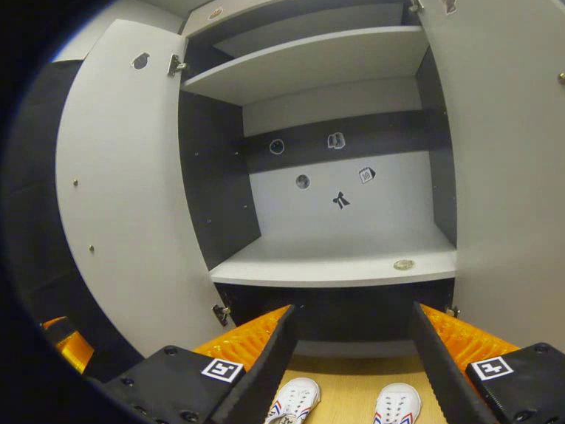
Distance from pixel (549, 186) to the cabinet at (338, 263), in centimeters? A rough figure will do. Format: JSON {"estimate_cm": 36}
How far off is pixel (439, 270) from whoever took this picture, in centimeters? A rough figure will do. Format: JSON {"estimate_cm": 28}
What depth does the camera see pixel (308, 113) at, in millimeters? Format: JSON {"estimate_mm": 578}
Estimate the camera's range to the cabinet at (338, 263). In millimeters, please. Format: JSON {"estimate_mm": 405}
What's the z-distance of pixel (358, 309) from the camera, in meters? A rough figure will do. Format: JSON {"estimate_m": 0.50}
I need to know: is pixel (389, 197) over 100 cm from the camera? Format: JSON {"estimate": false}
